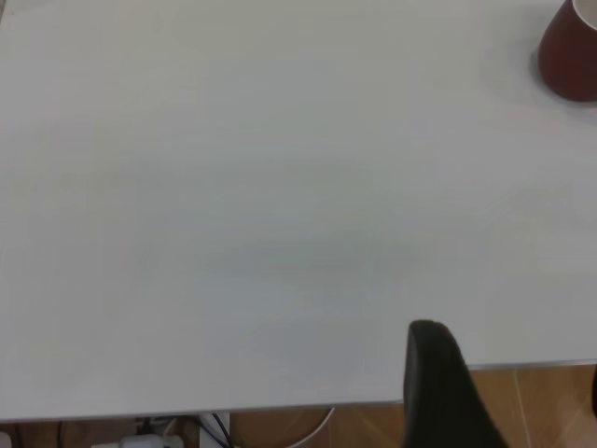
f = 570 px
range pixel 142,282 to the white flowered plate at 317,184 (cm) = Not visible.
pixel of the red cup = 571,55
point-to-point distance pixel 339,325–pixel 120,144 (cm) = 26.7
